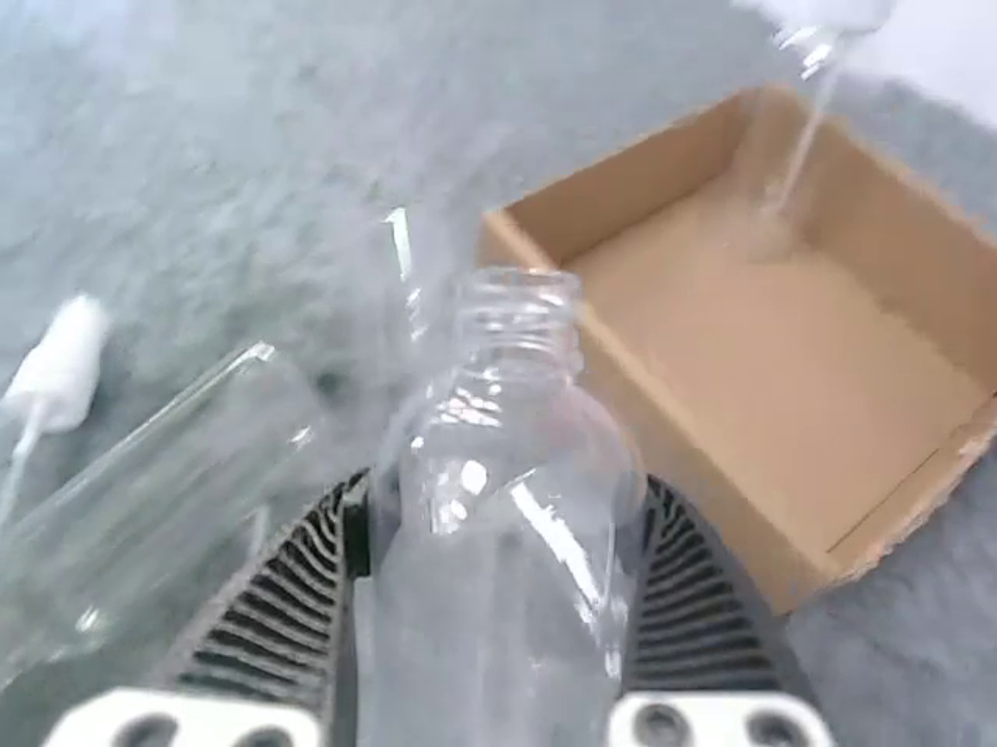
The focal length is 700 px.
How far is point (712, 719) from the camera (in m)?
0.076
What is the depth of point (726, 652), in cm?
8.8
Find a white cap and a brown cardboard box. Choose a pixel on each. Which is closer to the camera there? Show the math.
White cap: at (56, 377), depth ≈ 23.2 cm
Brown cardboard box: at (798, 366), depth ≈ 29.7 cm
Comparison: 23.2 < 29.7
Closer to the camera: white cap
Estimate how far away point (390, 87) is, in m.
0.398
